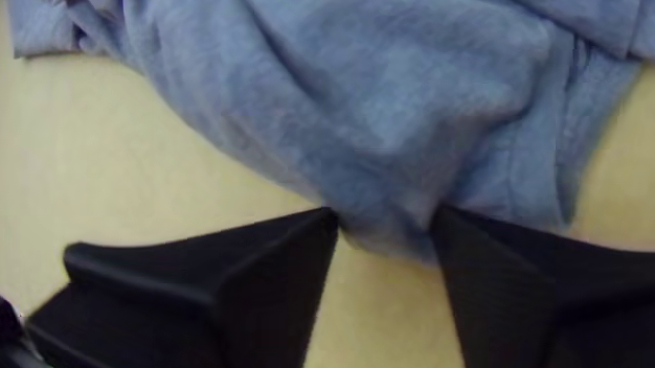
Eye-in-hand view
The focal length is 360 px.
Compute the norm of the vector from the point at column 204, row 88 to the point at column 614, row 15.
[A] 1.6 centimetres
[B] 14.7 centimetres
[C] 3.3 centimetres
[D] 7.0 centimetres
B
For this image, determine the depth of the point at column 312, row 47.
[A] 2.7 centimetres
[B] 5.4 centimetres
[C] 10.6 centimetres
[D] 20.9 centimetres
C
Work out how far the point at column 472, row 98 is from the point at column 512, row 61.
1.8 centimetres
